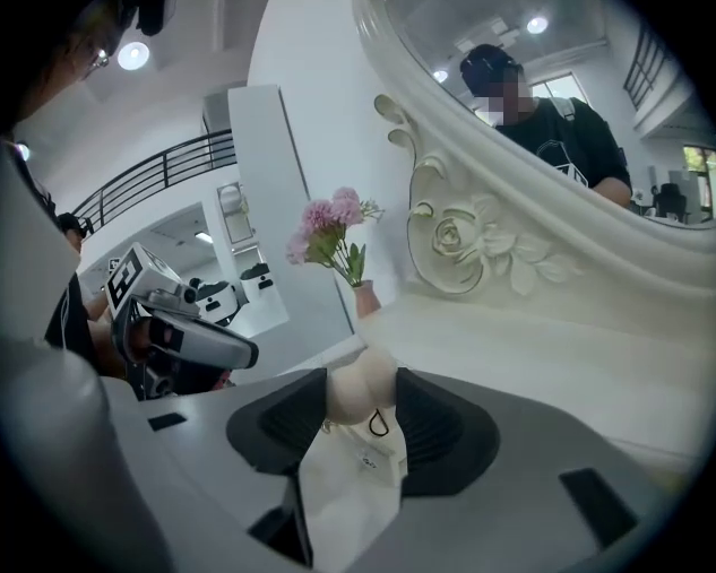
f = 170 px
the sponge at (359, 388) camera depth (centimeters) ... 9.2
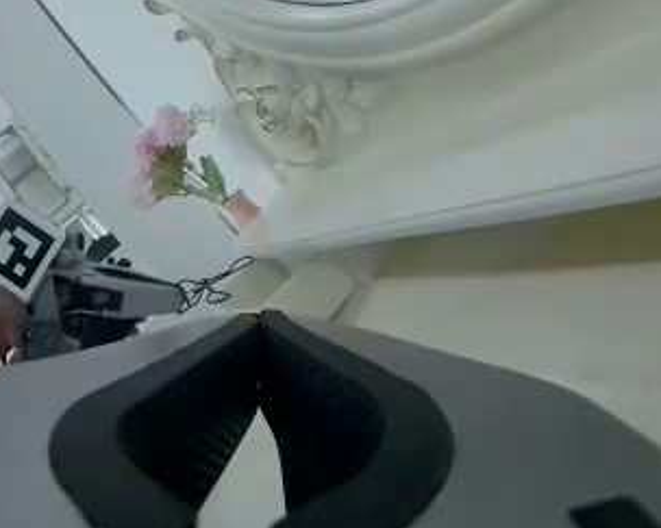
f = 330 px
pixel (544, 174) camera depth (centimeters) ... 14.6
